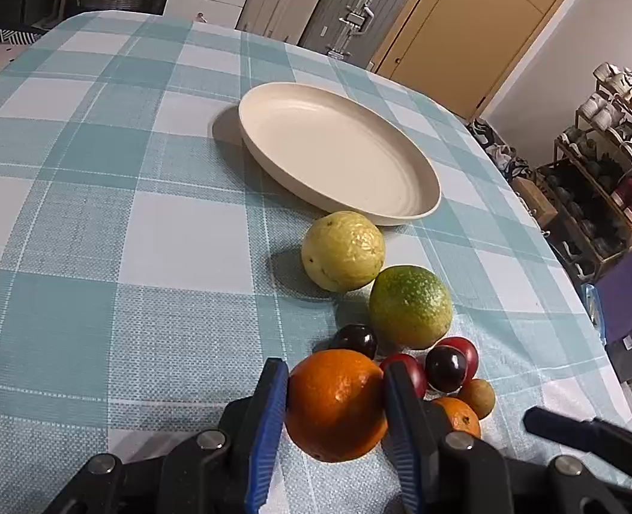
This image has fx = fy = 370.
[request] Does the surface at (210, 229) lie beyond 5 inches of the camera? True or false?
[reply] True
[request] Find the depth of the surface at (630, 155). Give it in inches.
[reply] 55.5 inches
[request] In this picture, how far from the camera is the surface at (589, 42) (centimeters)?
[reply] 204.4 centimeters
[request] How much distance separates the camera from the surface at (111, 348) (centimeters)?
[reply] 18.8 centimeters
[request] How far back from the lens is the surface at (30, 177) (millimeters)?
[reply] 231 millimeters
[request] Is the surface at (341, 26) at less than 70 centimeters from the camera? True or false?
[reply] False
